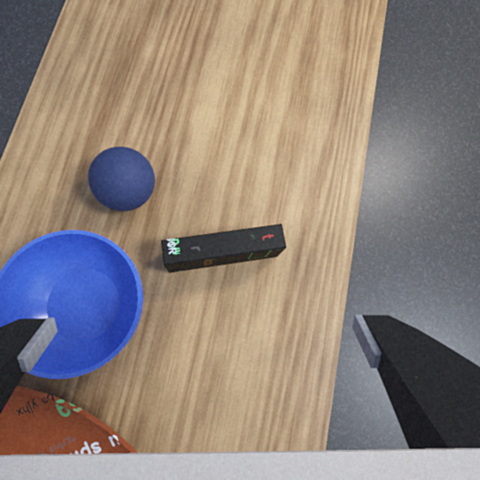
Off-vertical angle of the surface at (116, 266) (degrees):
45
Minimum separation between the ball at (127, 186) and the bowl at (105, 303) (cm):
2.1
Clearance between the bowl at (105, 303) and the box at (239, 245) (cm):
1.6
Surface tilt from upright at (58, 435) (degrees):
70
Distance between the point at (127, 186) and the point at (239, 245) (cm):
7.9
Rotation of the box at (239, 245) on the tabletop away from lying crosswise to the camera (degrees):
9
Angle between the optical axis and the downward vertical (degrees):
14
